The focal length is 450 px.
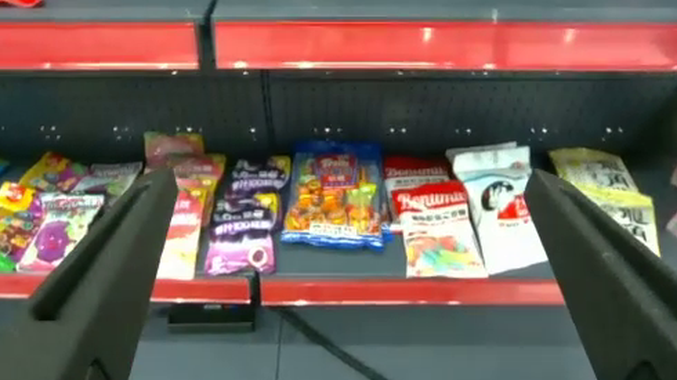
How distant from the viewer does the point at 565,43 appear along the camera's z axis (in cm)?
41.3

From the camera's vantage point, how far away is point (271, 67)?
0.411 meters

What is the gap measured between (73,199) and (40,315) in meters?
0.769

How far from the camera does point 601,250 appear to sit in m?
0.098

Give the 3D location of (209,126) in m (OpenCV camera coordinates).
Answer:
(-0.240, -0.117, 0.835)

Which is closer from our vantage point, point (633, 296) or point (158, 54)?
point (633, 296)

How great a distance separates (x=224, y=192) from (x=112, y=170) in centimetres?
23.3

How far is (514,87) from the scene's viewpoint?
2.615ft

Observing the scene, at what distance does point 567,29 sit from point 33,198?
2.712 ft

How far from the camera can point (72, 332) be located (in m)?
0.073

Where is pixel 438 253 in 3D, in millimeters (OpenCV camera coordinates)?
(153, 99, 700)

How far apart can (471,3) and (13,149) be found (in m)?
0.883

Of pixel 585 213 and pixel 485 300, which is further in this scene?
pixel 485 300

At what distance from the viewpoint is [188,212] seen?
71.5 cm

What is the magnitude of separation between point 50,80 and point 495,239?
0.796 metres

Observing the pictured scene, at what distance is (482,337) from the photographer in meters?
1.024

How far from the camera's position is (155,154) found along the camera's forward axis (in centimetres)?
84.6

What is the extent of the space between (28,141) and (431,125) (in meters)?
0.770

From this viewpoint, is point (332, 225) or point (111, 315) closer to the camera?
point (111, 315)

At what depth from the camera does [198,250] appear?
0.695 m

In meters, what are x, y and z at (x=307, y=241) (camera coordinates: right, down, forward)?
(-0.049, 0.081, 0.701)

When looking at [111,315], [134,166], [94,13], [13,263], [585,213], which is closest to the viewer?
[111,315]

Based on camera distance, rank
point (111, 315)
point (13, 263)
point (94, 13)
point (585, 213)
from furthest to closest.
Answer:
point (13, 263)
point (94, 13)
point (585, 213)
point (111, 315)
